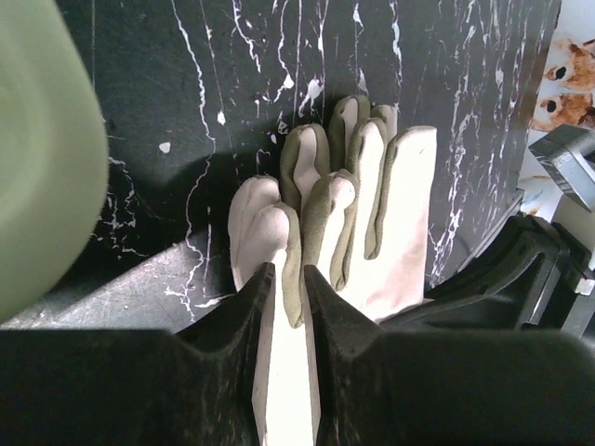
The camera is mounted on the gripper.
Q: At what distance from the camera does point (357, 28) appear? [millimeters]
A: 188
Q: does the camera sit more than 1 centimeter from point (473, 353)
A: yes
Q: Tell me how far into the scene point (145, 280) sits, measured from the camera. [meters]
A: 0.144
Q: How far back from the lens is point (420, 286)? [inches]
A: 9.6
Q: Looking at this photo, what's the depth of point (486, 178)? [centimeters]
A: 44.2
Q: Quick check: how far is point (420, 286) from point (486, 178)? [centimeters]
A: 27.0
